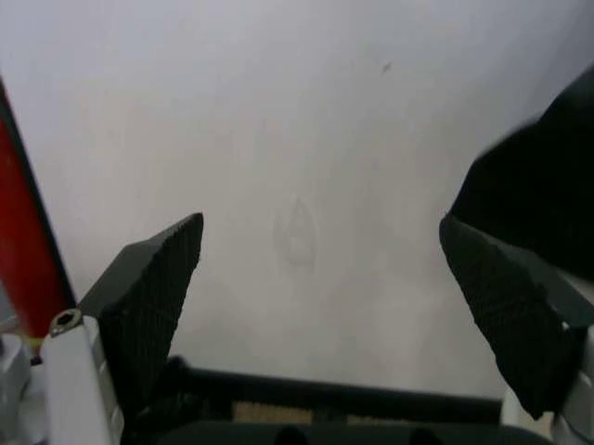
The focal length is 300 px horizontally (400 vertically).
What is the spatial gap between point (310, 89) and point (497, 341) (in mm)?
329

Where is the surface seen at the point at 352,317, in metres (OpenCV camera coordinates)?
(0.090, 0.113, 0.483)

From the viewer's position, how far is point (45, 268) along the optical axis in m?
0.539

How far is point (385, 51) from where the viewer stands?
13.97 inches

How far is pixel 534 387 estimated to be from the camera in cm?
8.0

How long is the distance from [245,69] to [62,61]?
0.855 ft

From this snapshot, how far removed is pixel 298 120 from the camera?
0.394 m

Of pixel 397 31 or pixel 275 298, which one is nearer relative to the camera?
pixel 397 31

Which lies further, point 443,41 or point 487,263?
point 443,41

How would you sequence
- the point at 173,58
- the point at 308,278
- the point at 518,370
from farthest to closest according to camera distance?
the point at 308,278, the point at 173,58, the point at 518,370

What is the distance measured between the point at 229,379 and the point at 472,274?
0.530 meters

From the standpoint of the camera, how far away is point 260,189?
0.432 m

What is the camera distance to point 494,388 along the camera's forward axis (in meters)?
0.492

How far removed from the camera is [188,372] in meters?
0.564

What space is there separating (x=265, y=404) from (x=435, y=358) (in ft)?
1.001

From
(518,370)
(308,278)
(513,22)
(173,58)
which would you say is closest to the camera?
(518,370)

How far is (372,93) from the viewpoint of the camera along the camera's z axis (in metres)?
0.371

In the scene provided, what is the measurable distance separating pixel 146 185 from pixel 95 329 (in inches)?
16.96

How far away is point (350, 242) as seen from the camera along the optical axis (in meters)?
0.440

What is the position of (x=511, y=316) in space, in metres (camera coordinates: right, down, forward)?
(0.063, 0.020, 0.087)

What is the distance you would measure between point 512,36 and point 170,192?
1.526 feet

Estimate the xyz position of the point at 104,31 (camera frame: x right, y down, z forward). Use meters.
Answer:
(-0.251, -0.190, 0.389)

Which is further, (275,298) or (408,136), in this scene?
(275,298)
